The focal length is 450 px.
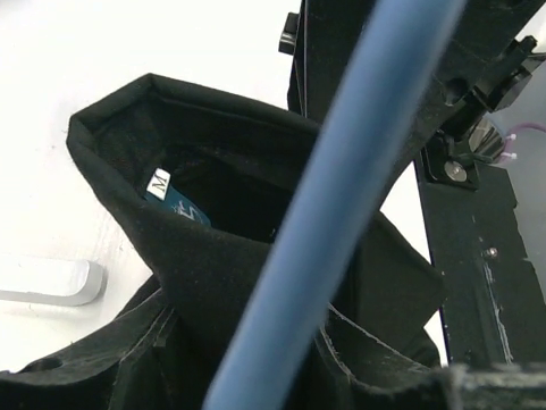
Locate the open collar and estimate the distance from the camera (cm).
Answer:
[178, 229], 9.4 cm

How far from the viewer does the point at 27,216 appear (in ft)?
1.167

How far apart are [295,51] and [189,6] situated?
42.0cm

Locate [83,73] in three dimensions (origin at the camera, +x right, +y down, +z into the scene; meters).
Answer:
(-0.192, -0.133, 0.452)

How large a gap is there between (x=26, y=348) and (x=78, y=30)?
0.341 metres

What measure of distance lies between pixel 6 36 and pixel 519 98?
26.55 inches

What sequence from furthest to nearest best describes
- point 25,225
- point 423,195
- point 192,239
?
point 423,195, point 25,225, point 192,239

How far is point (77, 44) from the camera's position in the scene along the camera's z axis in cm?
47.0

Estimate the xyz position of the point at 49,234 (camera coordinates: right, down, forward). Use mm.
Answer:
(-181, 24, 353)

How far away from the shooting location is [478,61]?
0.483ft

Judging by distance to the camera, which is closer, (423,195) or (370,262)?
(370,262)

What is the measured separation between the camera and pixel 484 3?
0.134m

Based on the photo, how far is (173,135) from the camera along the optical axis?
0.470 feet

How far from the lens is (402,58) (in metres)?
0.066

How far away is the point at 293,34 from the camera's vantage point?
20.7cm

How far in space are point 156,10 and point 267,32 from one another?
0.139m

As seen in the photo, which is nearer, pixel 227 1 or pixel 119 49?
pixel 119 49

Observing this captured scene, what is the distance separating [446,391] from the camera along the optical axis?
0.107 ft

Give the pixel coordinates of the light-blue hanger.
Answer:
(347, 183)
